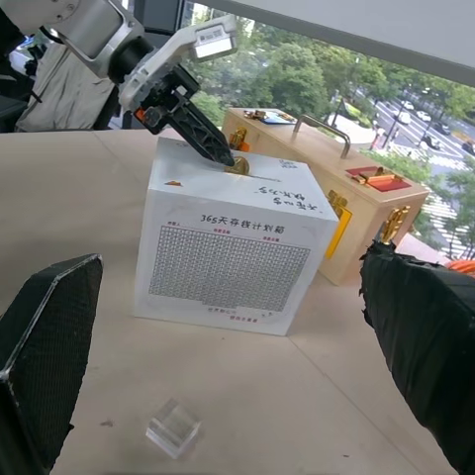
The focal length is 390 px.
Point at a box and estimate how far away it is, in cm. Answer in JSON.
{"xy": [234, 244], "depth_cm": 34.9}
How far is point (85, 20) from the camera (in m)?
0.34
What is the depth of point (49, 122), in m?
1.12
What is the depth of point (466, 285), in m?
0.07
